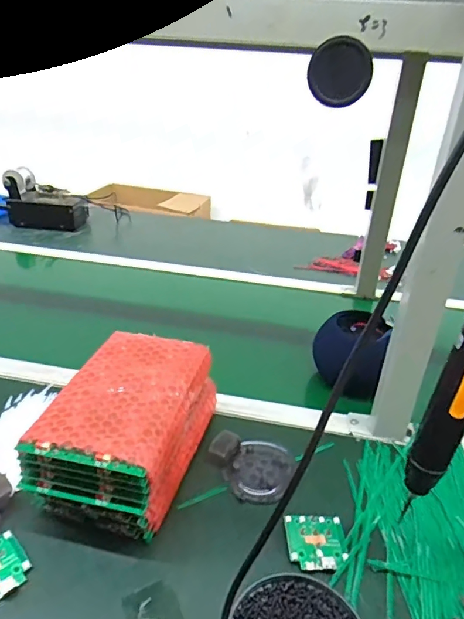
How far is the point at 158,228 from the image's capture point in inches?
56.41

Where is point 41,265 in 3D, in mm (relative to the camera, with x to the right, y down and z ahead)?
(-551, -128, 1325)

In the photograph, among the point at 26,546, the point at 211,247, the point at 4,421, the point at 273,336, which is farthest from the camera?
the point at 211,247

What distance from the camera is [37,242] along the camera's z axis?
1213 millimetres

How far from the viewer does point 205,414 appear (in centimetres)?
56.8

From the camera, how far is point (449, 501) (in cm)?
51.2

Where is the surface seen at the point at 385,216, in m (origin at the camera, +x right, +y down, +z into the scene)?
(0.308, -0.187, 0.920)

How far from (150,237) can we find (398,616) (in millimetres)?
1191

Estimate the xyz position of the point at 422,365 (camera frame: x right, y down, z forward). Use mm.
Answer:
(228, 67, 550)

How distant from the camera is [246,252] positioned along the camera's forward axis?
134.3 centimetres

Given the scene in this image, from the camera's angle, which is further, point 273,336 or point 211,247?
point 211,247

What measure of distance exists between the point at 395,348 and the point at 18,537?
0.466 meters

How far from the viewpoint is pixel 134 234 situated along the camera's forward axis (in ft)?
4.597

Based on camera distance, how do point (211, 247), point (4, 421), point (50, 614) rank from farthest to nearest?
point (211, 247) > point (4, 421) > point (50, 614)

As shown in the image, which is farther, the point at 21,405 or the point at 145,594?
the point at 21,405

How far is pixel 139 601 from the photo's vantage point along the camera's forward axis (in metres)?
0.405

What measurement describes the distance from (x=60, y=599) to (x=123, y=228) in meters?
1.130

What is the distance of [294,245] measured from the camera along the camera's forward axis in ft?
4.275

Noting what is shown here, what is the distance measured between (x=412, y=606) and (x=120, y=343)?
40.3 cm

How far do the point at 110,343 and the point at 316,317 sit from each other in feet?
1.697

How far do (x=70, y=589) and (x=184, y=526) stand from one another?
118mm

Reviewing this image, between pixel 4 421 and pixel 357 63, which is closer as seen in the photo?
pixel 357 63

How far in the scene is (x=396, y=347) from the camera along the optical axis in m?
0.575
